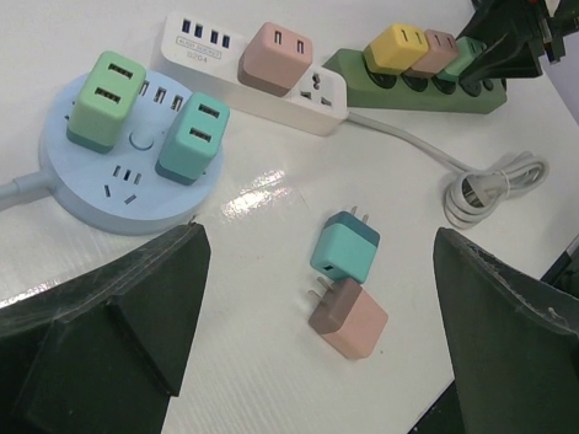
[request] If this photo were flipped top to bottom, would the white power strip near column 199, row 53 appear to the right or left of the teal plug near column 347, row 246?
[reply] left
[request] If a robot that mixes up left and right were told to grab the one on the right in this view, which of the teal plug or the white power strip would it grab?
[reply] the white power strip
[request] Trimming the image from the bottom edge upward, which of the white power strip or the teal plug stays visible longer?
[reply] the white power strip
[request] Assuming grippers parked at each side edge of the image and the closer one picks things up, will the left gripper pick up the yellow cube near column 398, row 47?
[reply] no
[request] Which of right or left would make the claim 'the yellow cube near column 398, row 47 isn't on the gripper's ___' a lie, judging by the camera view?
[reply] right
